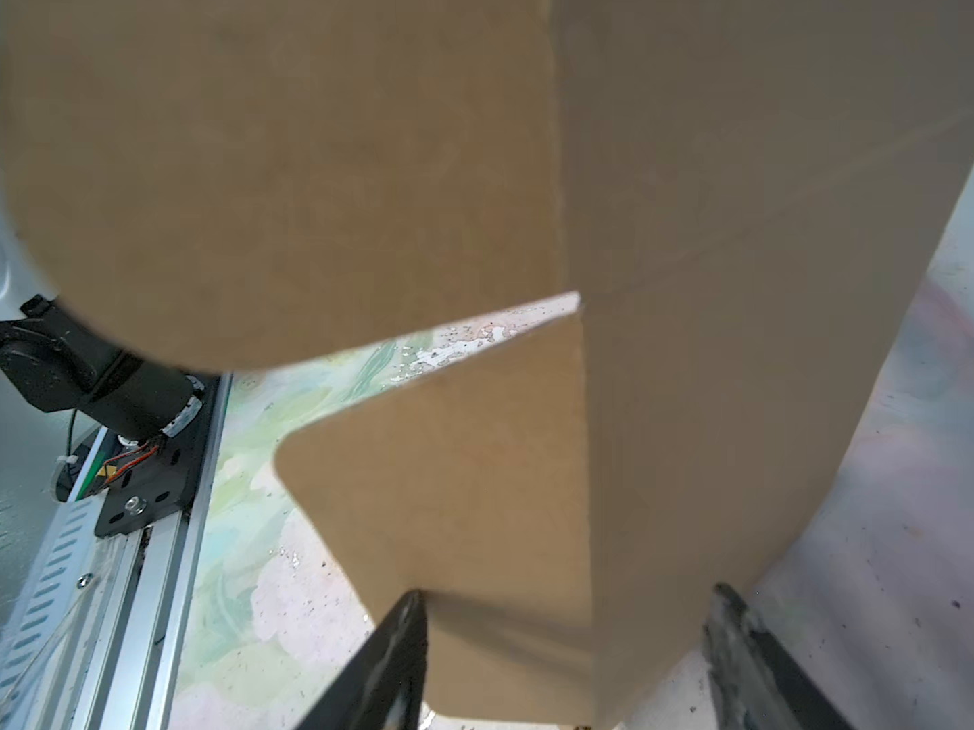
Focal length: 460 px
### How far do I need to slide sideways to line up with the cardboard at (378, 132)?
19 mm left

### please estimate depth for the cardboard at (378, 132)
47 mm

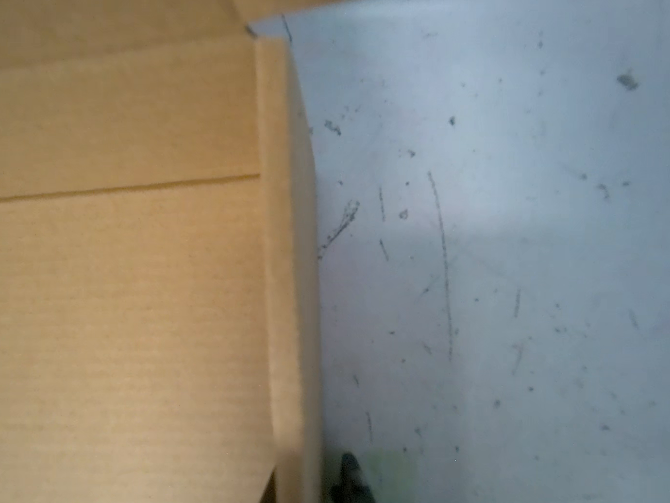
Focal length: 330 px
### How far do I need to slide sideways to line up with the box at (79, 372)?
74 mm left

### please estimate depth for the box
104 mm

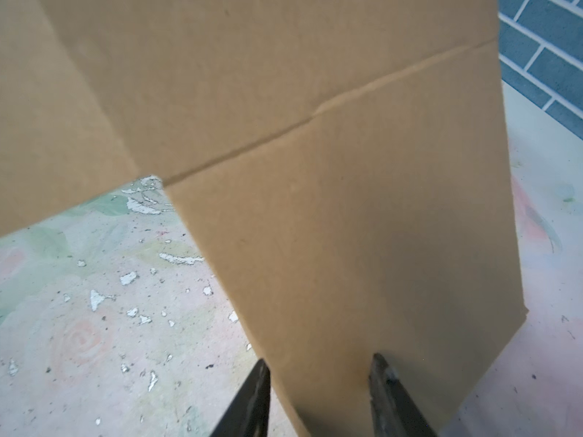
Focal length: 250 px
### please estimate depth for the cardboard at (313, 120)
80 mm

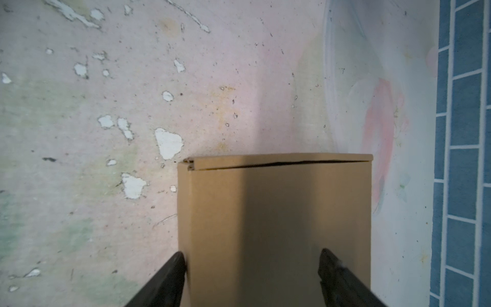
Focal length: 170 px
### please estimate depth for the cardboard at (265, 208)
103 mm

